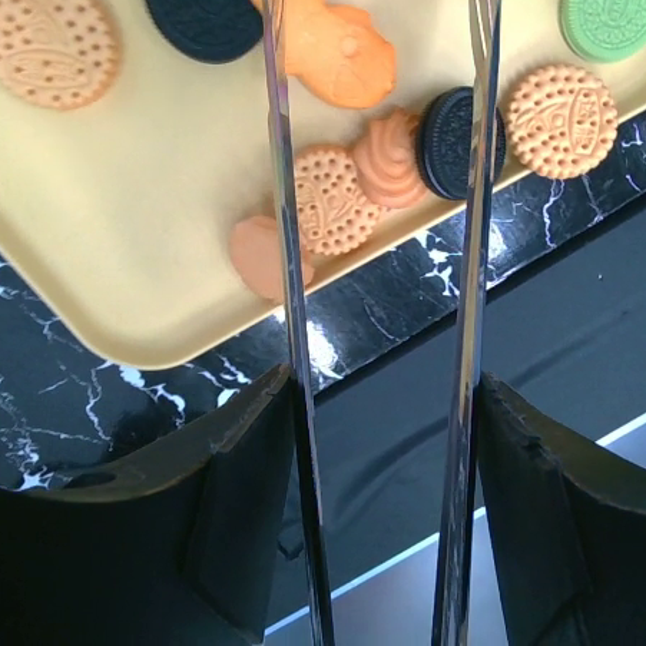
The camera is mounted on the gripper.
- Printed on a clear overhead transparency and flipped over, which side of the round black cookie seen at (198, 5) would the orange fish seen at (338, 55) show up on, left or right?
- left
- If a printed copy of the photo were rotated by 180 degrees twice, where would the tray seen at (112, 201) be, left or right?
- left
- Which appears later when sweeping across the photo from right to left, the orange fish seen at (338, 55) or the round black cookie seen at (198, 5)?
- the round black cookie
